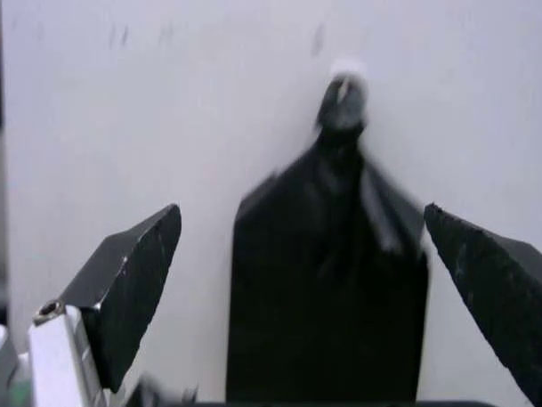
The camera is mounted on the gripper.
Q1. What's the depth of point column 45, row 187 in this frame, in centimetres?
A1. 62.3cm.

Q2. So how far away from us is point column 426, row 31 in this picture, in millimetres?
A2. 430mm.

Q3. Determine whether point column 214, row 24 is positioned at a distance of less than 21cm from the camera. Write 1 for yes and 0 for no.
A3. 0

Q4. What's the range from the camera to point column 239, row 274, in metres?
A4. 0.466m.

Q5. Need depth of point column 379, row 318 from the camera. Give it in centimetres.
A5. 42.3cm.

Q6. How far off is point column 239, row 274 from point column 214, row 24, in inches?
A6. 13.0in.

